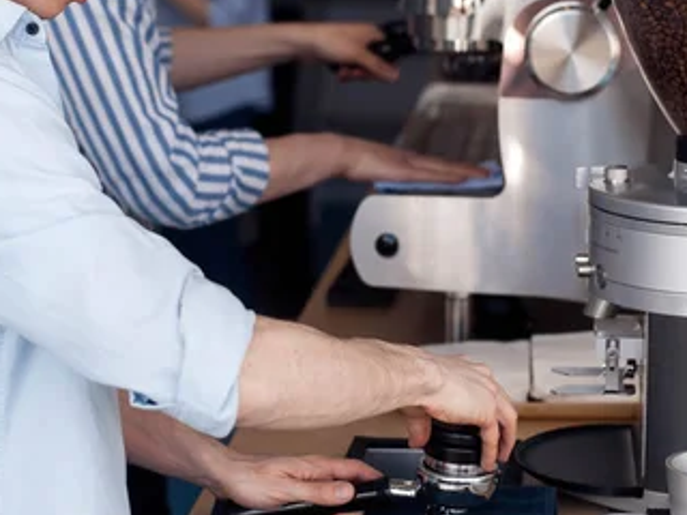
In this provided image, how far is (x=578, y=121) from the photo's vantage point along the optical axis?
83.0 inches

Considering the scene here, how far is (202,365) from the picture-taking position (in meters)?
1.29

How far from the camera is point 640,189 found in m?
1.67

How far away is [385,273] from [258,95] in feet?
10.6

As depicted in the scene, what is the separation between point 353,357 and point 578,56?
79 centimetres

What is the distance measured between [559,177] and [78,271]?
1.00 metres

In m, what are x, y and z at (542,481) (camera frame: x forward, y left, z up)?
(1.81, -0.21, -0.24)

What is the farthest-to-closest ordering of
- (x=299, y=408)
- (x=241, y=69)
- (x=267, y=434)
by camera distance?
(x=241, y=69), (x=267, y=434), (x=299, y=408)

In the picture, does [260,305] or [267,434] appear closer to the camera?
[267,434]

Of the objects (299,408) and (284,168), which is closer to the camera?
(299,408)

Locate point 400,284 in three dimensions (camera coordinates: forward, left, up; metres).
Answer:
(2.21, -0.07, -0.03)

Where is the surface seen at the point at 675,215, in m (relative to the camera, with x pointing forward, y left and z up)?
(1.59, -0.31, 0.04)

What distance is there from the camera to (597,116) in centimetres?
211

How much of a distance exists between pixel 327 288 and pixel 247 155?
40 centimetres

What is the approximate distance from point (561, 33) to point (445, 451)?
0.66 meters

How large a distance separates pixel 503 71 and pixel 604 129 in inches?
5.7

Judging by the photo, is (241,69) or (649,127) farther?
(241,69)

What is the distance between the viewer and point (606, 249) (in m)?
1.67

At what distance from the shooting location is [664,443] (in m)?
1.67

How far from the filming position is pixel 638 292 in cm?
164

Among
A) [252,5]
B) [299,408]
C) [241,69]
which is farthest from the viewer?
[252,5]

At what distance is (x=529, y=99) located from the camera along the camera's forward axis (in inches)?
83.2

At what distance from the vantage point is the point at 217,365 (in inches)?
50.9
